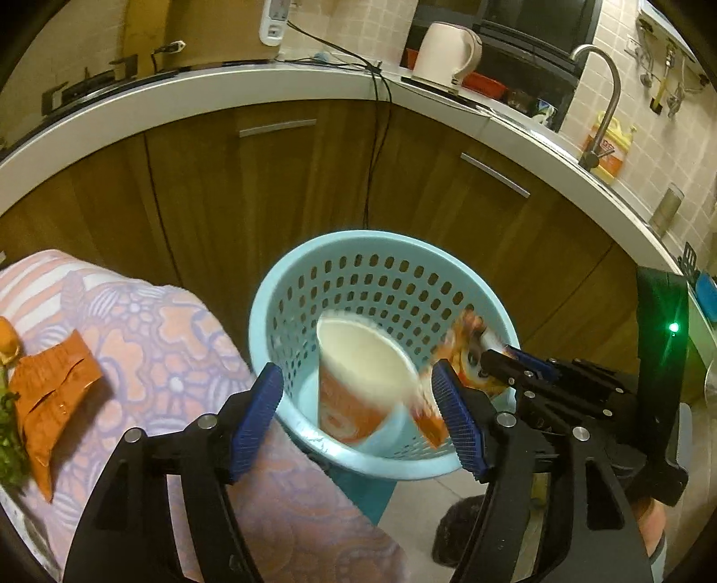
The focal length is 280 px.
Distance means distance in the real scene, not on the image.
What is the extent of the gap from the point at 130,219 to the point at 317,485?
0.366m

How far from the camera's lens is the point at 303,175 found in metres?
0.470

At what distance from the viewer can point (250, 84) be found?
9.96 inches

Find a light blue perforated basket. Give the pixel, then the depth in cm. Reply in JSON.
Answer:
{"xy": [381, 251], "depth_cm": 33.9}

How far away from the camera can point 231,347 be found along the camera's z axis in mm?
158

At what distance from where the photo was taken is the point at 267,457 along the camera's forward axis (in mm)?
115

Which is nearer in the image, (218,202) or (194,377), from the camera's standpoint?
(194,377)

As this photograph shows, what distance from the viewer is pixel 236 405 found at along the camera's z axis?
3.40 inches

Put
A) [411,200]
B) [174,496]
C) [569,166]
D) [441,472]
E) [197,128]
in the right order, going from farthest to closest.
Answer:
1. [411,200]
2. [569,166]
3. [197,128]
4. [441,472]
5. [174,496]

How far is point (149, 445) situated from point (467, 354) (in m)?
0.202

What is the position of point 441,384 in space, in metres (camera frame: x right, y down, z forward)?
(0.035, 0.037, 0.110)

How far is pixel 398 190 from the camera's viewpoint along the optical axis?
564 mm

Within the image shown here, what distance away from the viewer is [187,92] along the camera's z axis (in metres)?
0.200

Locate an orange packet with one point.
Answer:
[49, 394]

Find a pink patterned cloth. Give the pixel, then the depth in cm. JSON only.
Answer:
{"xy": [157, 349], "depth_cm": 12.9}

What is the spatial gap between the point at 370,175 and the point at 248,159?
0.977 ft

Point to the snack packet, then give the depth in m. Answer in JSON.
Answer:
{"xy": [466, 354], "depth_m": 0.196}

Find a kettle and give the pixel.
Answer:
(448, 54)

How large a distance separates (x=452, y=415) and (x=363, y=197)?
605mm

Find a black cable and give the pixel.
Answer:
[376,148]

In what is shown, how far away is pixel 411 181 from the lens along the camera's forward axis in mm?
532

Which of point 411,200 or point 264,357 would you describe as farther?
point 411,200

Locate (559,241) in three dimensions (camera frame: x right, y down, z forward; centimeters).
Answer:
(35.4, -9.8, 38.5)
